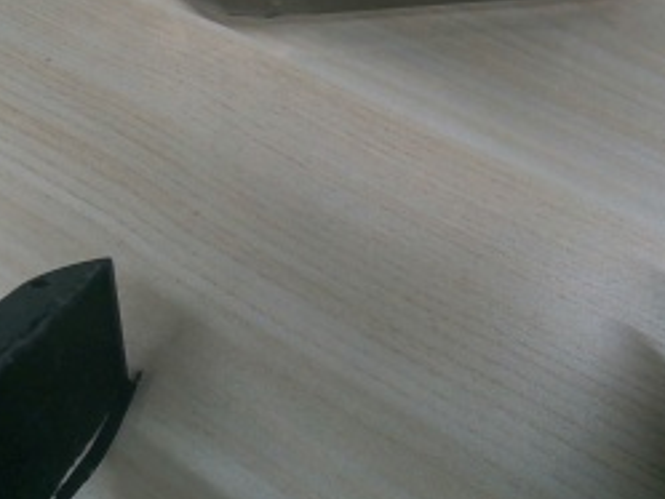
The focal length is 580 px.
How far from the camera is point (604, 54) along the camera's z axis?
0.129m

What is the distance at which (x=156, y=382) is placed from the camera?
9.8cm

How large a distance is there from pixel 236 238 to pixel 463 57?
66mm

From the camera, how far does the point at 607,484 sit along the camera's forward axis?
89 mm

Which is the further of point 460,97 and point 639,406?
point 460,97

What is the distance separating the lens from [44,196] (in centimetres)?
11.4

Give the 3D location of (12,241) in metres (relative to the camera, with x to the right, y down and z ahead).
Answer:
(-0.060, -0.002, 0.110)

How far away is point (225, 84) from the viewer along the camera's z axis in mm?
127

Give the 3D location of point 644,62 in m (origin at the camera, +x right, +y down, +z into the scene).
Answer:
(0.070, -0.042, 0.127)

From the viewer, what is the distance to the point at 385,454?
3.62 inches

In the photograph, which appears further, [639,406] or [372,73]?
[372,73]

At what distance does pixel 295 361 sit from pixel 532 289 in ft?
0.146

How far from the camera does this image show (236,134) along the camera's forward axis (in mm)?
120

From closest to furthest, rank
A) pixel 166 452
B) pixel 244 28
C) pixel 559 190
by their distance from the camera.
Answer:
pixel 166 452 → pixel 559 190 → pixel 244 28

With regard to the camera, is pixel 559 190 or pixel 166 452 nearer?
pixel 166 452

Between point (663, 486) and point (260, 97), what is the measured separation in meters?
0.104

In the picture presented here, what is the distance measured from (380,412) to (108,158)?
74 millimetres

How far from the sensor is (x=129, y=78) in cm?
12.8

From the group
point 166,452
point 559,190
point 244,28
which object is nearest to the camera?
point 166,452

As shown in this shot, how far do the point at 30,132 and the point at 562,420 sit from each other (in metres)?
0.117

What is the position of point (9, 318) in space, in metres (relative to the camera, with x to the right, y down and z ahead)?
(-0.036, 0.008, 0.066)

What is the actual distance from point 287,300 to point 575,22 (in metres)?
0.095

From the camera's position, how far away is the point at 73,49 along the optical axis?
0.434ft
